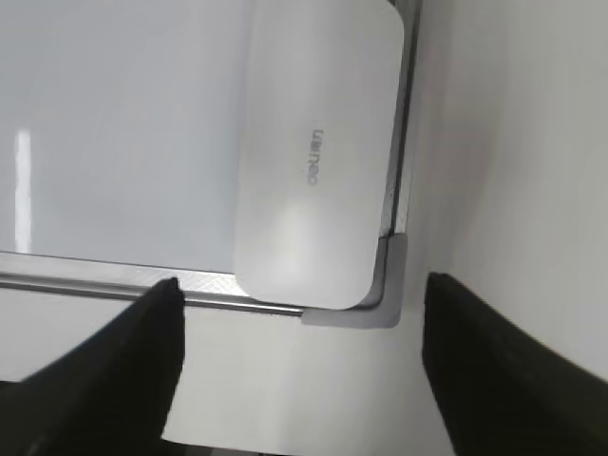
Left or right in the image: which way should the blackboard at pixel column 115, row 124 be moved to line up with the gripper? Right
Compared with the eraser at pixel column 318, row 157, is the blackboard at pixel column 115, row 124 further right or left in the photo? Left
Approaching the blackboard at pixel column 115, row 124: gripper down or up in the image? Up
